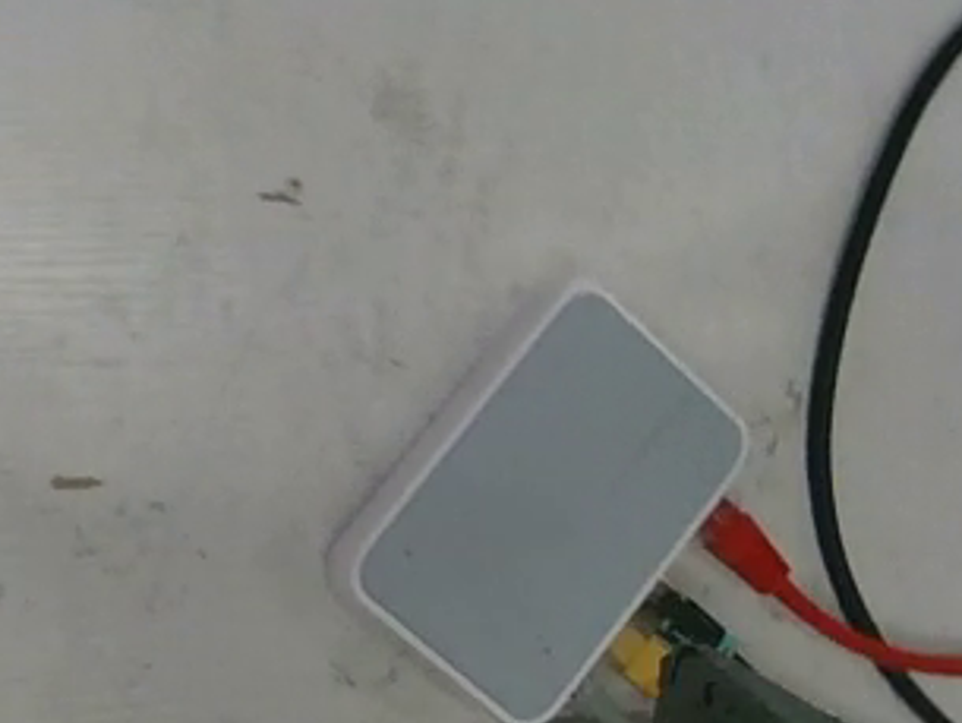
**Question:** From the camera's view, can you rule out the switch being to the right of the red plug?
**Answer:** yes

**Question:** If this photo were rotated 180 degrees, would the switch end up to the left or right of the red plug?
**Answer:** right

